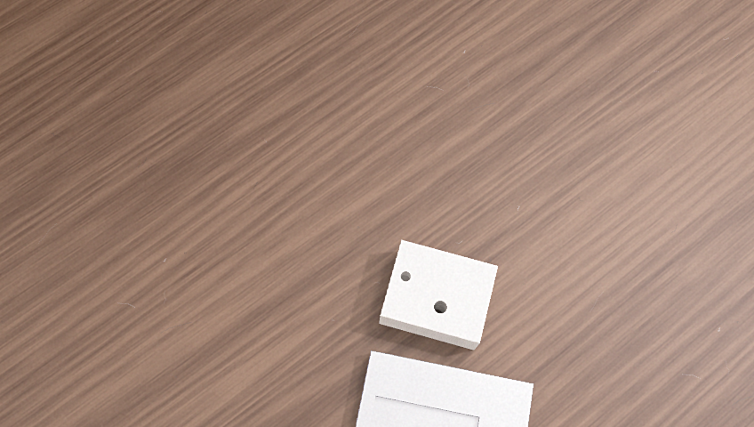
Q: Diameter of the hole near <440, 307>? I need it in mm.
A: approximately 9 millimeters
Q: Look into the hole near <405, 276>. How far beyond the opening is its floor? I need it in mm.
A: approximately 10 millimeters
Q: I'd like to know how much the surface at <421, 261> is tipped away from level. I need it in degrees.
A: approximately 0 degrees
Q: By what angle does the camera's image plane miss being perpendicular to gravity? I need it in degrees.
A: approximately 19 degrees
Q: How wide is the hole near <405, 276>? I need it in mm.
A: approximately 7 millimeters
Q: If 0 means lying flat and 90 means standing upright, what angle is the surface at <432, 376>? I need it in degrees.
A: approximately 0 degrees
